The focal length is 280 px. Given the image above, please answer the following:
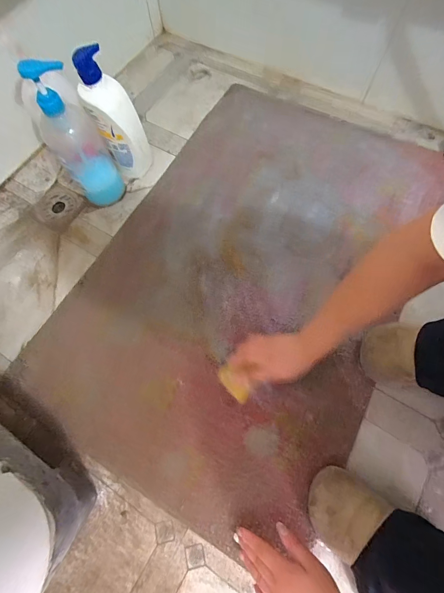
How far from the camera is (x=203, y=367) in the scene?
49.5 centimetres

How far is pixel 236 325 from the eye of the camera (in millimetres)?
518

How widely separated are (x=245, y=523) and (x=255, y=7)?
1176mm

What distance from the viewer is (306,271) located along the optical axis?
54.9 cm

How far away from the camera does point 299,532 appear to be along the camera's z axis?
403 mm

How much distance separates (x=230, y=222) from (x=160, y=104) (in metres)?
0.415

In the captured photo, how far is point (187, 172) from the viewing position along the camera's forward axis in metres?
0.649

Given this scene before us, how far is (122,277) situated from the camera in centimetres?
55.7

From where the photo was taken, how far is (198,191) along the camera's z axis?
0.630 metres

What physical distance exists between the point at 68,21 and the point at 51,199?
0.595m

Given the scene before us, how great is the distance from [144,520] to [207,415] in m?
0.174

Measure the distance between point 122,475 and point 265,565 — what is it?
239mm

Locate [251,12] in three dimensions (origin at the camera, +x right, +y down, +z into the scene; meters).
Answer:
(0.083, -0.794, 0.782)

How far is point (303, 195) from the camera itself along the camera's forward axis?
61.6 cm

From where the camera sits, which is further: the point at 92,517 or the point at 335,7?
the point at 335,7

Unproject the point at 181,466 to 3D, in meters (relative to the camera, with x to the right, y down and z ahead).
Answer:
(-0.064, 0.270, 0.445)

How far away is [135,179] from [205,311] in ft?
1.209

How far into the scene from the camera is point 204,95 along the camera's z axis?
0.755 meters

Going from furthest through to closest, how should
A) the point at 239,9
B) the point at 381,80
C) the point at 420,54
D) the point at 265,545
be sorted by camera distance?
the point at 239,9
the point at 381,80
the point at 420,54
the point at 265,545

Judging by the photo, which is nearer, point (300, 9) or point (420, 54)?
point (420, 54)

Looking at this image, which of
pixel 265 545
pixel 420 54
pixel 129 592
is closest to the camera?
pixel 265 545

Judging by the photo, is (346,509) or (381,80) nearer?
(346,509)

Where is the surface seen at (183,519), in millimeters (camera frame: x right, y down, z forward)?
(-57, 336, 421)
